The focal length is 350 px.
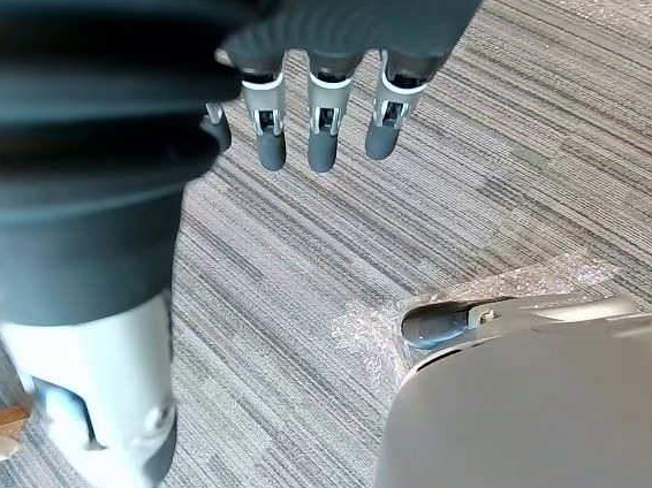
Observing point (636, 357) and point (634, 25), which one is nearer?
point (636, 357)

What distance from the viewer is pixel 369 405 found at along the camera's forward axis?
22.11 inches

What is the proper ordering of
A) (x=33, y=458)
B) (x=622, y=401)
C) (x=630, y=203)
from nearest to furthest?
(x=622, y=401), (x=630, y=203), (x=33, y=458)

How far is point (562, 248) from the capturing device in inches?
20.63

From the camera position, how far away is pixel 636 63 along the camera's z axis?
530 millimetres

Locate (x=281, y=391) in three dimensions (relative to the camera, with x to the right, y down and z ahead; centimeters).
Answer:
(-7.7, 25.8, 59.6)

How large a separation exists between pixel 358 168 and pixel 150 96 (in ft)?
1.886

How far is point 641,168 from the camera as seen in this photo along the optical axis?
0.515 m

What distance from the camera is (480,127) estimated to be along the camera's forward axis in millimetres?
566

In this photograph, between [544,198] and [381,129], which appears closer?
[381,129]

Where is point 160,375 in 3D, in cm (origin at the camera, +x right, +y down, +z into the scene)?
(-3.0, 2.4, 6.1)

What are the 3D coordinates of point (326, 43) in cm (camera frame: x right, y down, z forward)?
(0.0, -3.5, 6.2)

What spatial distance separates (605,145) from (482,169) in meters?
0.163

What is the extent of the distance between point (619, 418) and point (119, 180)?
0.602 feet

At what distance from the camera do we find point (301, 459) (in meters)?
0.574

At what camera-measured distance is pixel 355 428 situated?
22.19 inches

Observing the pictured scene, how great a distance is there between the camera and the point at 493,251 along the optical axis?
21.31 inches

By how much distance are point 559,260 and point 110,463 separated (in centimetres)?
59.3

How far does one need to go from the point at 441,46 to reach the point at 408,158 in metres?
0.536

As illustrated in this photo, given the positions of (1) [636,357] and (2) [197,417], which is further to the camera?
(2) [197,417]

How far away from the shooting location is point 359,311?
57.2cm

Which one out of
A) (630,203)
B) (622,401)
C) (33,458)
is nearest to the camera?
(622,401)

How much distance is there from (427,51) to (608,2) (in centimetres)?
70.5
